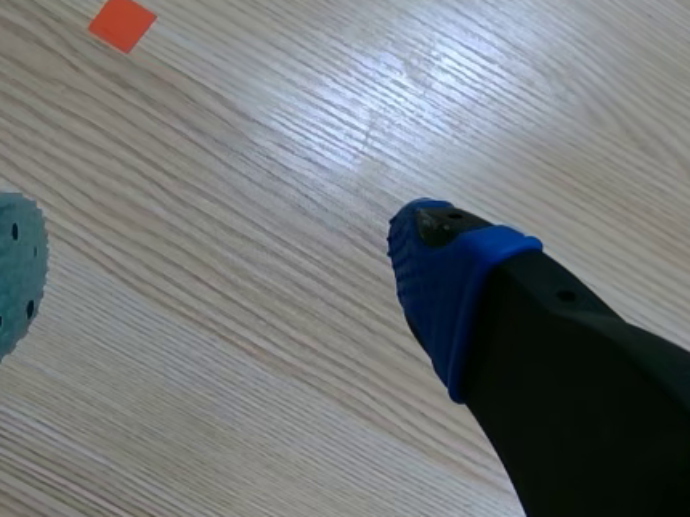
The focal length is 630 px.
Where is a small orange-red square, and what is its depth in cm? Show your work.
Location: (122, 21)
Edge pixels: (101, 9), (141, 36)
Span in the image = √((141 - 101)² + (36 - 9)²) = 48 px
True span ≈ 1.9 cm
Distance from the camera = focal length × true span / span in the image = 630 × 1.9 / 48 = 24.9 cm
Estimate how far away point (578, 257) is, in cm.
26.9
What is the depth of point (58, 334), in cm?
22.8
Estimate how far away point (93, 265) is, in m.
0.235
